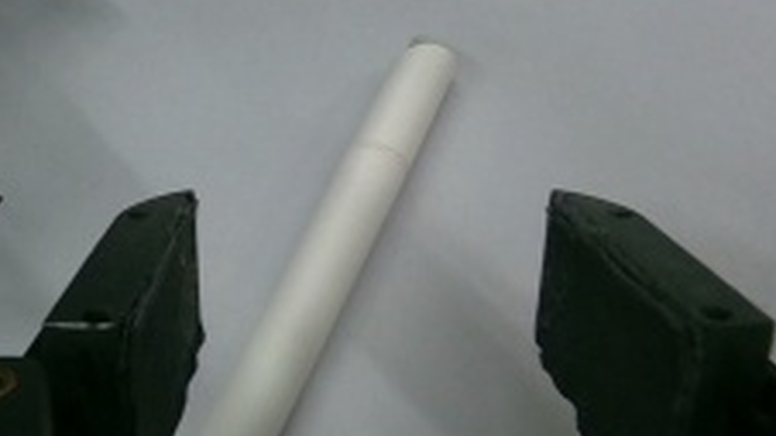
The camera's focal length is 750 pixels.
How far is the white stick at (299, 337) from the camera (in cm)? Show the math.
True size ≈ 1.1 cm
Opposite edges: (264, 320), (320, 347)
Size in pixels = √((320 − 264)² + (347 − 320)²) = 62 px
Distance = focal length × true size / size in pixels = 750 × 1.1 / 62 = 13.3 cm
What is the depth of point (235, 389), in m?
0.131
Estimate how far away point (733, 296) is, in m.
0.071
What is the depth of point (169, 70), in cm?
17.7
